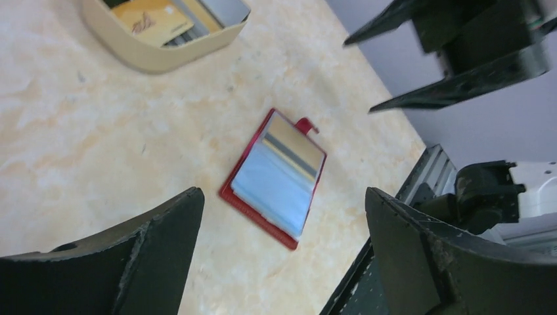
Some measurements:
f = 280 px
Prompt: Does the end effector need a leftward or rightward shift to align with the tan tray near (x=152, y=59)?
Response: left

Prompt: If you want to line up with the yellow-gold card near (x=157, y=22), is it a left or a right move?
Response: left

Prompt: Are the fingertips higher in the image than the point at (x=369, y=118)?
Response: no

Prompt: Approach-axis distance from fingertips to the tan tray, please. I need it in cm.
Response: 16.3cm

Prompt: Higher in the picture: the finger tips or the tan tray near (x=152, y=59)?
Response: the tan tray near (x=152, y=59)

